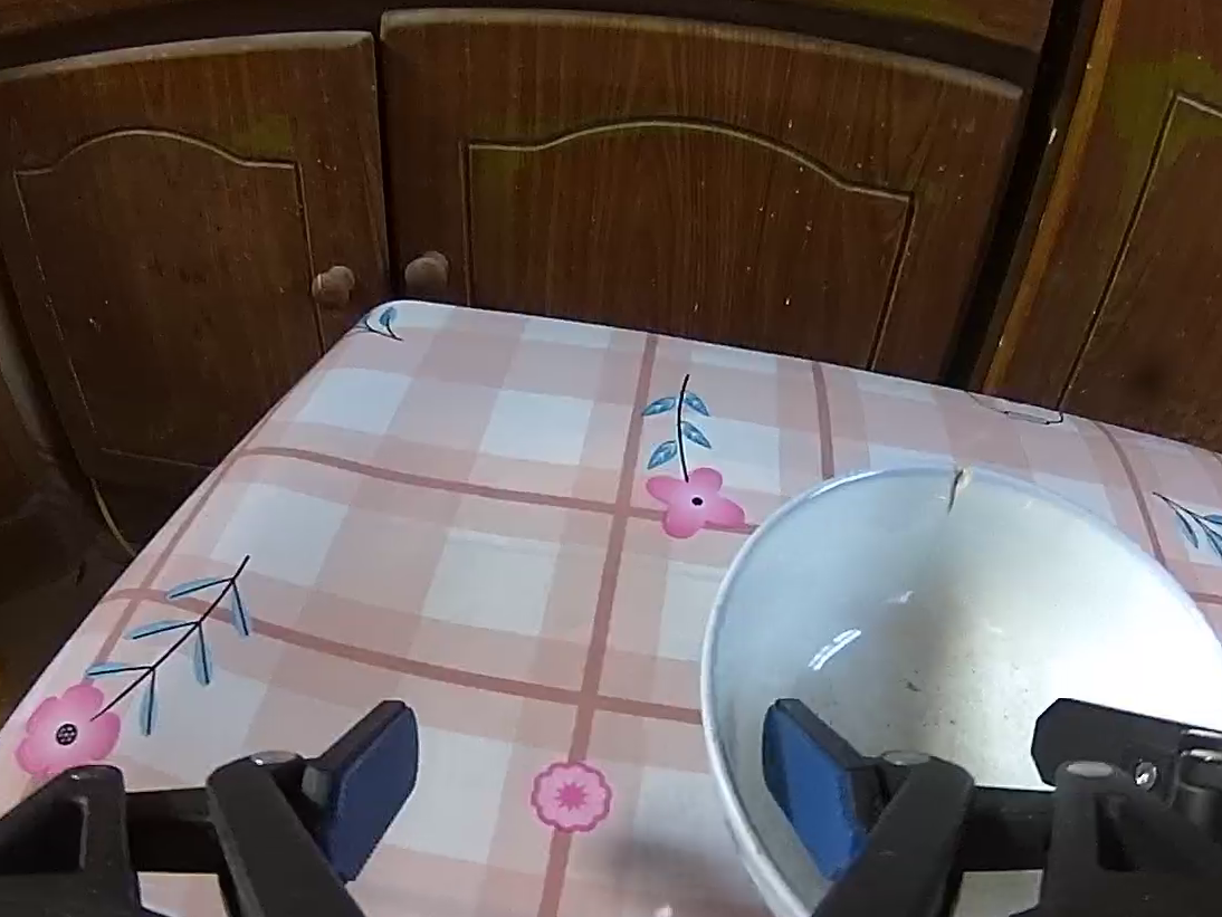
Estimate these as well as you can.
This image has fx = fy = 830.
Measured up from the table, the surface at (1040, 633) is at 3.9 centimetres.
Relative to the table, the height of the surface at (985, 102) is 7.1 centimetres.
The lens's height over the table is 18.8 centimetres.
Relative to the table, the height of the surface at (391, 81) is 3.8 centimetres.
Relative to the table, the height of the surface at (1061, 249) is 0.0 centimetres.
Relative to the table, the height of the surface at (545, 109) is 2.4 centimetres.
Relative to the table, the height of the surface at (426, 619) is 0.0 centimetres.
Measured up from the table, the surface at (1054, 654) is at 3.7 centimetres.
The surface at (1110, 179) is 5.2 centimetres above the table.
